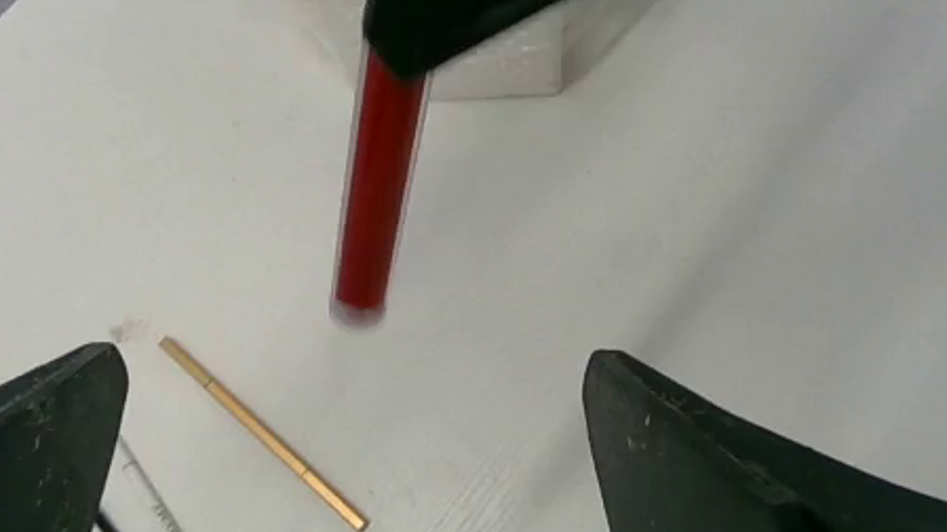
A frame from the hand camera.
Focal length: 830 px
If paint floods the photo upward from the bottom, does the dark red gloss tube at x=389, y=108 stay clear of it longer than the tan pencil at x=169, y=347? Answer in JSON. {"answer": "yes"}
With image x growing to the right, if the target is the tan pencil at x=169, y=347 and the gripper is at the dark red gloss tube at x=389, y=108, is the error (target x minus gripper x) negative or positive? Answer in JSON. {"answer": "negative"}
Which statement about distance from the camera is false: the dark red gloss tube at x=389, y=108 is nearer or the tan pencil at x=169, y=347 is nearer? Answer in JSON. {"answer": "the tan pencil is nearer"}
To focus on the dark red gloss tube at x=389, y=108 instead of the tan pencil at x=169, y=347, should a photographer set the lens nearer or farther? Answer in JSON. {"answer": "nearer"}
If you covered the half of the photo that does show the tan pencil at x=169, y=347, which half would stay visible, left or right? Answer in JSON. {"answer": "right"}
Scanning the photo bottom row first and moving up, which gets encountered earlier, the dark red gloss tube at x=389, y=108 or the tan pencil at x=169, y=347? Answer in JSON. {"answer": "the tan pencil"}
